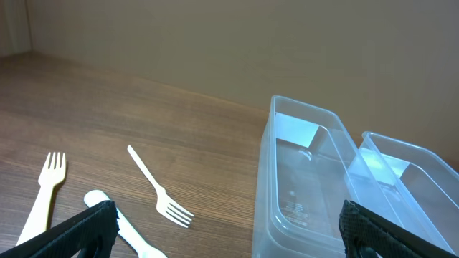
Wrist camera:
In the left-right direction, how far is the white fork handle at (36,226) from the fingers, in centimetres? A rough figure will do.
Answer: left 19 cm
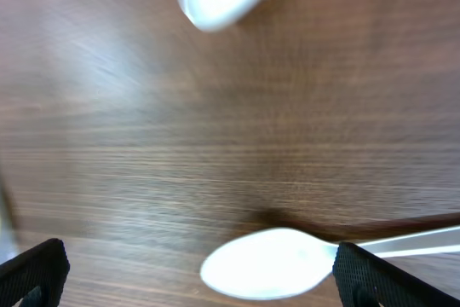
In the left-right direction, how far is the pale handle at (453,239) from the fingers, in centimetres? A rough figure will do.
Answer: right 11 cm
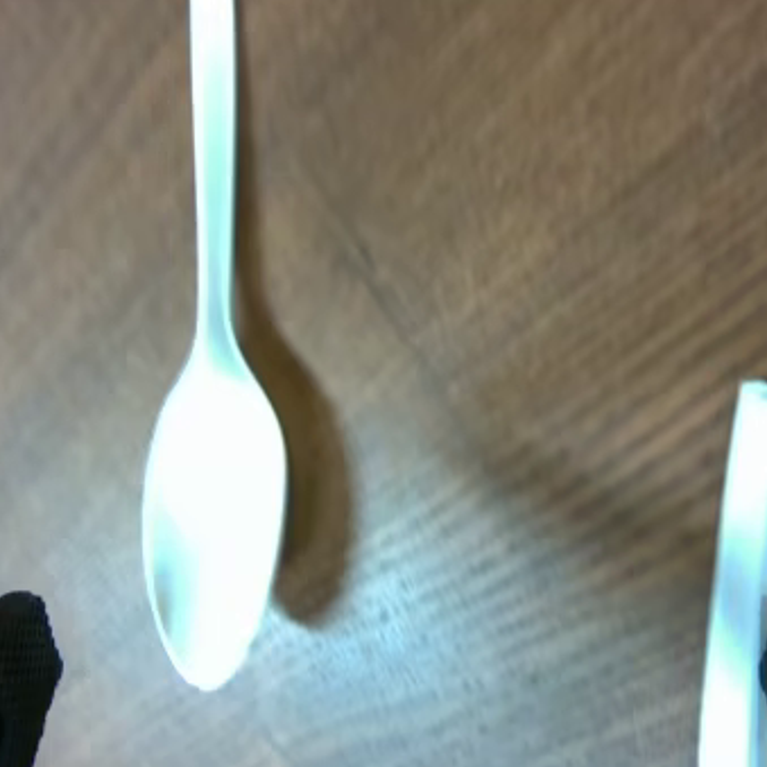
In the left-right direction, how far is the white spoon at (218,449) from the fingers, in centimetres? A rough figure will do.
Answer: left 4 cm
